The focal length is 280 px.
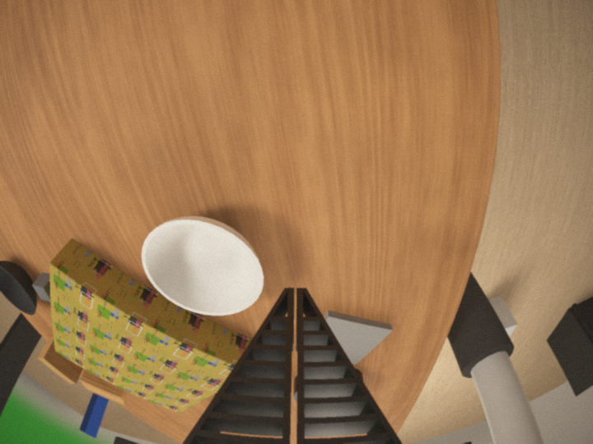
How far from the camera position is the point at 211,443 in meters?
0.074

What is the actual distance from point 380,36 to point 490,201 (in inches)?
41.62

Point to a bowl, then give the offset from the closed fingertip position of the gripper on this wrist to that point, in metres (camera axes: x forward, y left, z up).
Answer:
(203,265), offset (0.081, 0.075, 0.002)

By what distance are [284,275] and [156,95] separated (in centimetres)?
16.5

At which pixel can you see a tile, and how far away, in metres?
[357,334], 0.260 metres

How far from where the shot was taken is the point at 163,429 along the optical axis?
0.557 m

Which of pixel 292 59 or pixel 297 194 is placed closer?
pixel 292 59

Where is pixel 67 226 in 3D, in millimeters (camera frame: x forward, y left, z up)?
(202, 215, -4)

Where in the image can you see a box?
[136,333]

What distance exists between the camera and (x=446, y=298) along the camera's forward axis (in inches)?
9.76

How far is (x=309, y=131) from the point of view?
0.164 m

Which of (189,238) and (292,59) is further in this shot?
(189,238)

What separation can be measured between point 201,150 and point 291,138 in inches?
2.29

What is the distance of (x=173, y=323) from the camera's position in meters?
0.230

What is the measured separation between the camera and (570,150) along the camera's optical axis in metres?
0.771

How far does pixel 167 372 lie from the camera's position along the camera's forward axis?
0.848 ft

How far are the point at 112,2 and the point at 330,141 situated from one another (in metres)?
0.173

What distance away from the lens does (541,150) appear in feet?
2.582

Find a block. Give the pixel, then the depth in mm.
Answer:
(43, 286), 219 mm

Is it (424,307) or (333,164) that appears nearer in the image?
(333,164)

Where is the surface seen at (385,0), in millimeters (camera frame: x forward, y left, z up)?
(119, -51, 126)
